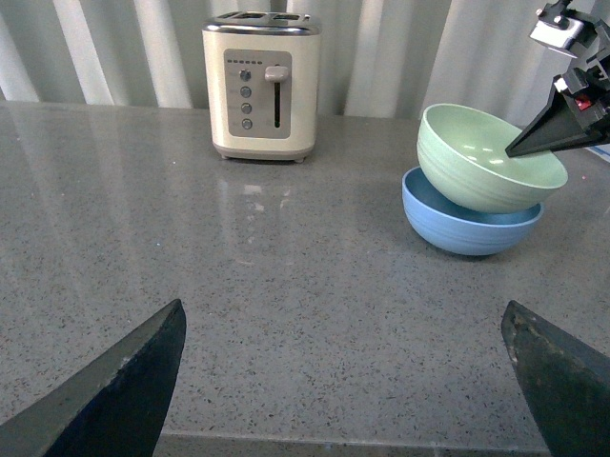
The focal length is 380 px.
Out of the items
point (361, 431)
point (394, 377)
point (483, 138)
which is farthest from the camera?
point (483, 138)

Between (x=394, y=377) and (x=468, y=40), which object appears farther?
(x=468, y=40)

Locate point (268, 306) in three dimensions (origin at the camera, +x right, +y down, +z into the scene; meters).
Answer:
(-0.030, 0.059, 0.311)

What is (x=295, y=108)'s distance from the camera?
50.1cm

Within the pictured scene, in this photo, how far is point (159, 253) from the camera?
14.43 inches

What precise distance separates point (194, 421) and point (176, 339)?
0.538 ft

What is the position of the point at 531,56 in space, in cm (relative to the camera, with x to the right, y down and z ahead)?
(43.0, -33.8, 71.5)

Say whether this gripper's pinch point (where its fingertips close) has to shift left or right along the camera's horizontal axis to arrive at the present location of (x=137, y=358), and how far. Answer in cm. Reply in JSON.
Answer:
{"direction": "left", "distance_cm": 4.2}

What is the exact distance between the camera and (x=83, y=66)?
29.78 inches

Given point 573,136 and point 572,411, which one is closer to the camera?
point 572,411

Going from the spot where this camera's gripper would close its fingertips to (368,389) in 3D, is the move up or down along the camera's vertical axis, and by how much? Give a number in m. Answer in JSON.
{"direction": "down", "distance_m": 0.081}

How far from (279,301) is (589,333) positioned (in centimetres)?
24.9

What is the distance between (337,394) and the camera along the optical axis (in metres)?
0.246

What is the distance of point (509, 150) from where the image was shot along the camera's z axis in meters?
0.380

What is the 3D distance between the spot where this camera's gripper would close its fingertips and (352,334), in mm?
197

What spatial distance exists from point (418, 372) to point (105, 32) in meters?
0.811

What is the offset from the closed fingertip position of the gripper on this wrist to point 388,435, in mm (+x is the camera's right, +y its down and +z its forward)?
(41, 99, 123)

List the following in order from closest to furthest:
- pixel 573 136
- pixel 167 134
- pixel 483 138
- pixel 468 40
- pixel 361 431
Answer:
pixel 361 431 → pixel 573 136 → pixel 483 138 → pixel 167 134 → pixel 468 40

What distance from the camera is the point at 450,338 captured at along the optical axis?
28.9 cm

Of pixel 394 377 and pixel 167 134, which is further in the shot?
pixel 167 134

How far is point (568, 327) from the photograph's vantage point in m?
0.304

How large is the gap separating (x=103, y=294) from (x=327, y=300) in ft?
0.614

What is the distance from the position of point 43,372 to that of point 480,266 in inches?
14.52

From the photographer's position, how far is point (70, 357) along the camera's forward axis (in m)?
0.262

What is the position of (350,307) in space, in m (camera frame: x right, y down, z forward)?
(0.037, 0.061, 0.313)

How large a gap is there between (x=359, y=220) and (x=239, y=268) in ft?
0.504

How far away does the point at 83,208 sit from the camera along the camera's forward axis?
0.436m
